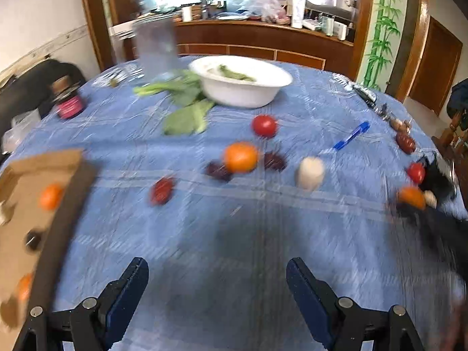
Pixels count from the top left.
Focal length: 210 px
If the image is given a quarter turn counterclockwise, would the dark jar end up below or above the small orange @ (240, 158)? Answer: below
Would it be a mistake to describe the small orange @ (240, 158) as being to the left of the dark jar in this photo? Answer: yes
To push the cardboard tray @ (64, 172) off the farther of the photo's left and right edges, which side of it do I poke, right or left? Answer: left
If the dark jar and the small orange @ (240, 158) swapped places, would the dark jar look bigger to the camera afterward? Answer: yes
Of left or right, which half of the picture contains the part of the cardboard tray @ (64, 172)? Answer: left
